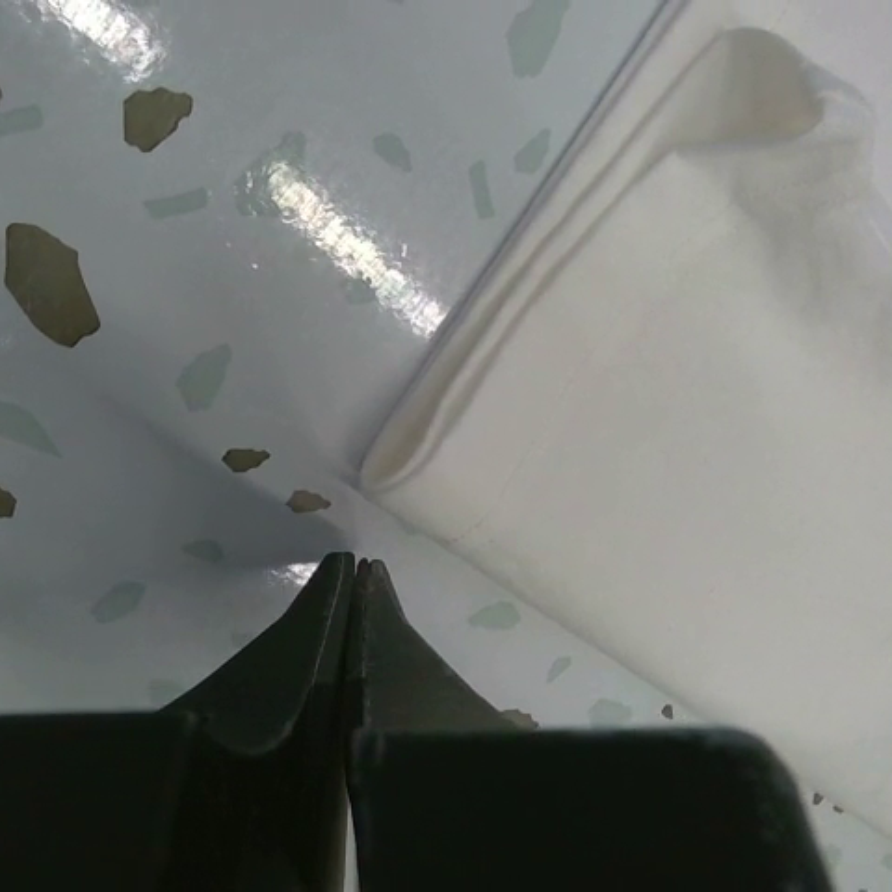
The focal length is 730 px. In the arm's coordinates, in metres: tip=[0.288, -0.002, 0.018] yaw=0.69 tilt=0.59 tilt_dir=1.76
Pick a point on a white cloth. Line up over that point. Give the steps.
White cloth: pixel (690, 426)
Going straight down, the gripper lands at: (342, 550)
Error right in the image ≈ 0.088 m
Error up in the image ≈ 0.020 m
Image right, in the arm's axes = (cos(yaw), sin(yaw)) = (cos(0.69), sin(0.69)) = (0.771, 0.637)
Image up, in the arm's axes = (-sin(yaw), cos(yaw)) = (-0.637, 0.771)
Move = error right × image right + error up × image up = 0.088 × (0.771, 0.637) + 0.020 × (-0.637, 0.771) = (0.055, 0.071) m
Goal = tip + move = (0.288, -0.002) + (0.055, 0.071) = (0.343, 0.069) m
Distance to move = √(0.055² + 0.071²) = 0.090 m
Already lined up (within 0.02 m)? 0.090 ≥ 0.02, so no
